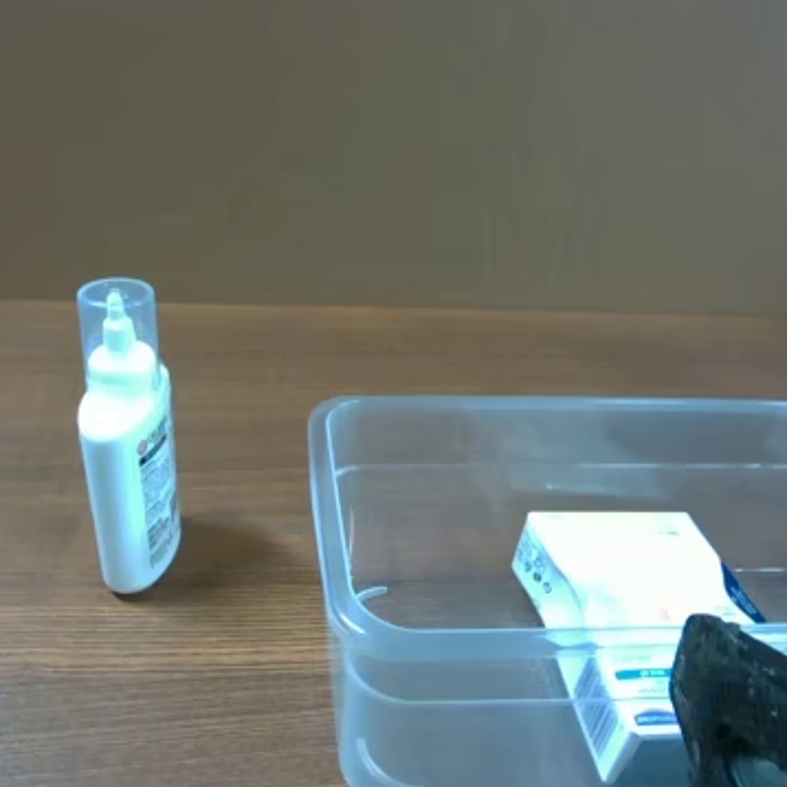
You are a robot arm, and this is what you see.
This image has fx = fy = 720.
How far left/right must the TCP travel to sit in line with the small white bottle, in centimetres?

left by 8.4

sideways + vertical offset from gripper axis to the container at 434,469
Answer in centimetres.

right by 4.3, down by 9.5

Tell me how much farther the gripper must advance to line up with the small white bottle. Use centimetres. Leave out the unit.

18.5

